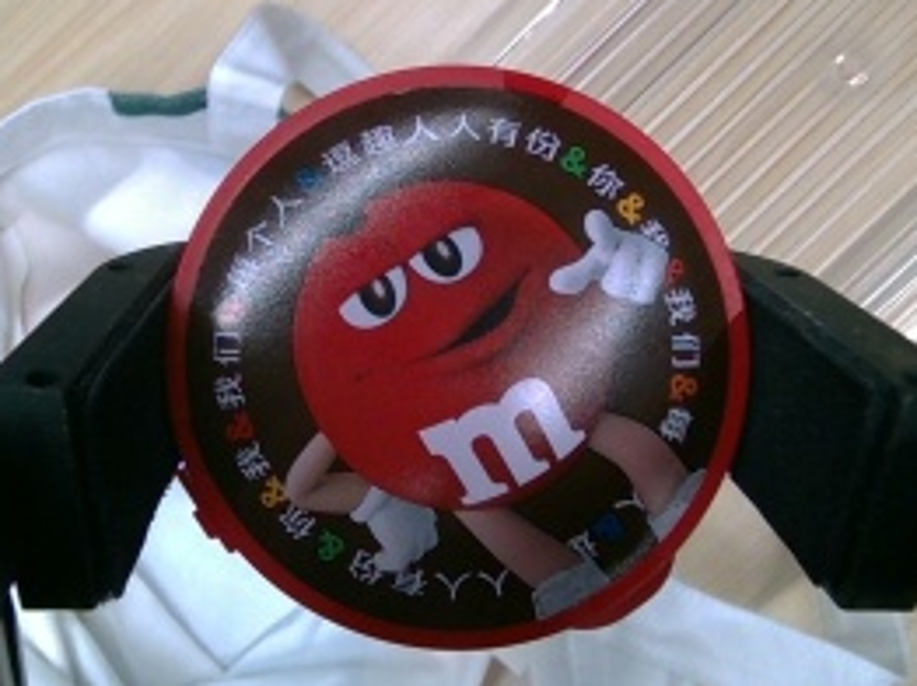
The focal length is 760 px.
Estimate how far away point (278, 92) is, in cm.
23.3
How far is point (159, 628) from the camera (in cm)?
30.3
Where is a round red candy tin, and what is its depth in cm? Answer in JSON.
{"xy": [460, 320], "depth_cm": 7.3}
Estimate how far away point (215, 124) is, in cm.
24.3
